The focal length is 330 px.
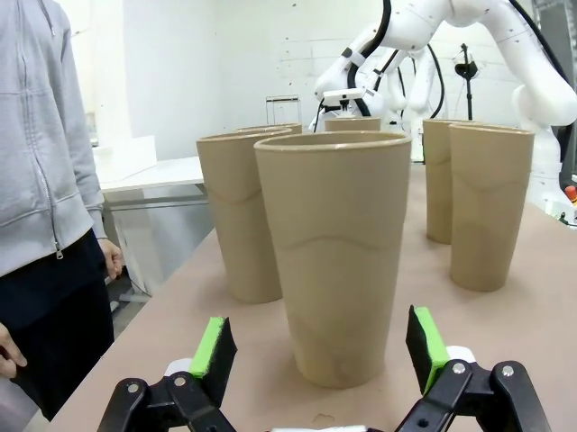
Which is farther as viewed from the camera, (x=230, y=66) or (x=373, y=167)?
(x=230, y=66)

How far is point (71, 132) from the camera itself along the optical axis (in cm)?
55.0

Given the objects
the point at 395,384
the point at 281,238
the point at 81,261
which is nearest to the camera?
the point at 281,238

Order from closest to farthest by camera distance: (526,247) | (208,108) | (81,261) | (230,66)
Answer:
1. (526,247)
2. (81,261)
3. (208,108)
4. (230,66)

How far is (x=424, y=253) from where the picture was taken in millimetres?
377

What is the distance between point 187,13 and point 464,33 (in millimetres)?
2805

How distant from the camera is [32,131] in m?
0.375

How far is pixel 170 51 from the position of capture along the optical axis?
2021 mm

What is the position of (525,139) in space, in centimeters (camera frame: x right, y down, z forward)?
(19.7, -7.0, 21.7)

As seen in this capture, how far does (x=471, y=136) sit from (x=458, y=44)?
3568 mm

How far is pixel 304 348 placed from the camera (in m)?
0.191

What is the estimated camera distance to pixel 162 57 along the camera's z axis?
6.281 feet

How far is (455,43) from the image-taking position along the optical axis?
2.806 meters

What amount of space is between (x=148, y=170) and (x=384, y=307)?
52.37 inches

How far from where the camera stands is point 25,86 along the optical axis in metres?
0.348

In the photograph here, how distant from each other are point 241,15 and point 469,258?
11.811 feet

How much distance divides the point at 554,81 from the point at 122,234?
2.195 m

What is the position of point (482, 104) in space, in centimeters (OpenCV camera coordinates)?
(213.8, -130.7, 302.5)

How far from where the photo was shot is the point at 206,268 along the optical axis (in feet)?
1.265

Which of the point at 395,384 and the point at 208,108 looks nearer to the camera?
the point at 395,384

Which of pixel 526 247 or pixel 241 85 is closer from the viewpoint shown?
pixel 526 247

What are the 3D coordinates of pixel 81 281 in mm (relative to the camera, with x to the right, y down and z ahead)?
(-381, 108, 507)

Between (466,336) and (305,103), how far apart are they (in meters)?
3.394
